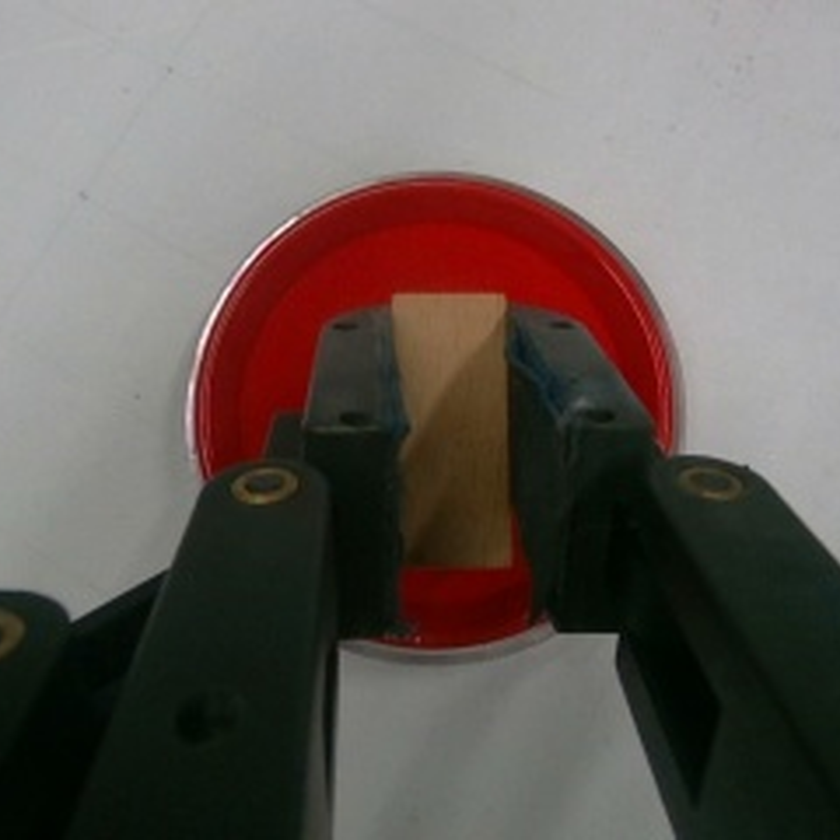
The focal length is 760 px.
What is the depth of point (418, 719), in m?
0.13
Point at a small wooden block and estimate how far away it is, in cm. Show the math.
Pixel: (453, 428)
Opposite edges: (447, 294), (456, 570)
Span in pixels = √((456 - 447)² + (570 - 294)²) = 276 px
True span ≈ 3.6 cm
Distance from the camera = focal length × true span / span in pixels = 760 × 3.6 / 276 = 9.9 cm
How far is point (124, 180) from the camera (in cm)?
14.6
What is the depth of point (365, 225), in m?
0.13
